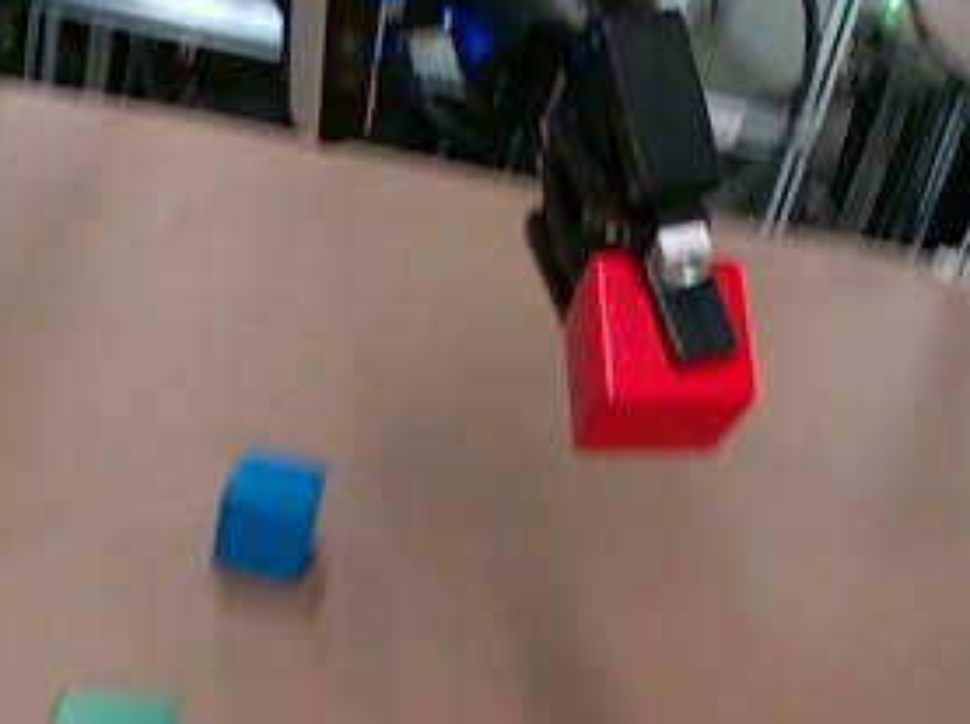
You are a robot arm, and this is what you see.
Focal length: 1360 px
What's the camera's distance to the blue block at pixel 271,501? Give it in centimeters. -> Approximately 73.1cm.
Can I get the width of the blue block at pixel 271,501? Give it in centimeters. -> Approximately 5.3cm.
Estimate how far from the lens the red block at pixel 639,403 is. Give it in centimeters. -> Approximately 48.3cm.
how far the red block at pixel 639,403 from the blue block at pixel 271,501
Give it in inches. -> Approximately 12.1in.
